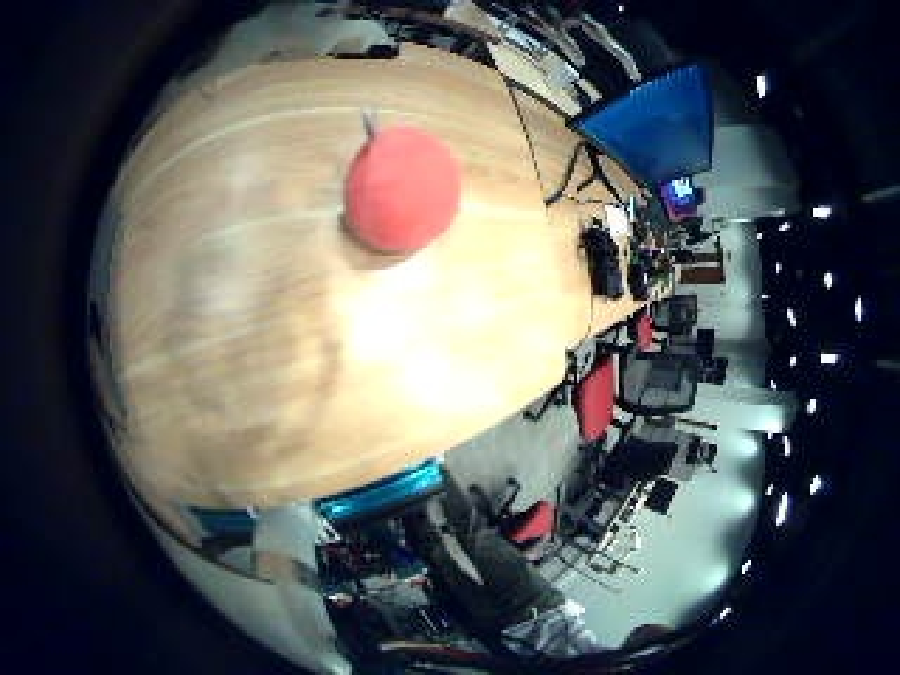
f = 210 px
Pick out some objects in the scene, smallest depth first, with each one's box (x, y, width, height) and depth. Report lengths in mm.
- red ball: [346, 127, 115, 126], 149 mm
- black bag: [582, 225, 42, 73], 503 mm
- black bag: [627, 262, 23, 39], 702 mm
- red office chair: [574, 354, 42, 90], 980 mm
- red office chair: [627, 309, 28, 43], 1559 mm

